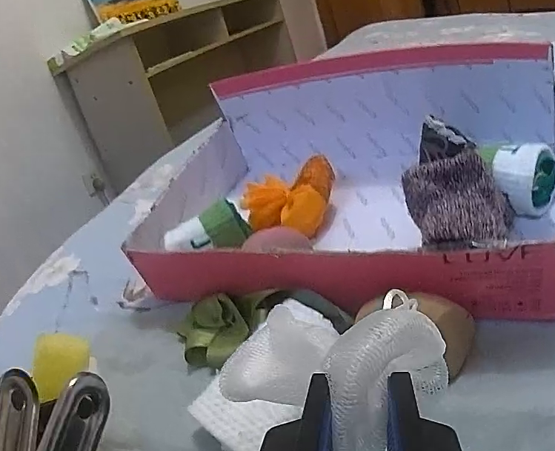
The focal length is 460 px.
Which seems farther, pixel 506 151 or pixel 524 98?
pixel 524 98

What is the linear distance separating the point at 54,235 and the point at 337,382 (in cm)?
159.1

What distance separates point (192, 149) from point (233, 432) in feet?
1.61

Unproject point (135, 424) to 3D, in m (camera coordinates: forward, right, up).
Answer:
(0.231, -0.084, -0.108)

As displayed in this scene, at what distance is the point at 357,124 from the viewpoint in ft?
1.17

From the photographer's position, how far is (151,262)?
0.29 metres

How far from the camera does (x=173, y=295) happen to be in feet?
1.01

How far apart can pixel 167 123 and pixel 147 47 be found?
0.37 meters

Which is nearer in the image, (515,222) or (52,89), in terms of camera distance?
(515,222)

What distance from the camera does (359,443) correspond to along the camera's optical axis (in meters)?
0.11

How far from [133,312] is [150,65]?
160.7 cm

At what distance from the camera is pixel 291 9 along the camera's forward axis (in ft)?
9.88

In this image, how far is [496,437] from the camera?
154 millimetres

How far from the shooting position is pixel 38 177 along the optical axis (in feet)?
4.68

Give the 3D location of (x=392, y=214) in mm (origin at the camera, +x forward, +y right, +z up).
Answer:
(295, 75, 8)

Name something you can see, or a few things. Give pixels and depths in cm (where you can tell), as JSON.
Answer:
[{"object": "white mesh netting", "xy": [384, 351]}, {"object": "box", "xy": [355, 277], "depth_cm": 21.6}, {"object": "ribbon", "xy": [214, 325], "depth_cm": 26.8}]

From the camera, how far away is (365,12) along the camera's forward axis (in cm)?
311.9

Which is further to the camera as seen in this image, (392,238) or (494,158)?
(392,238)
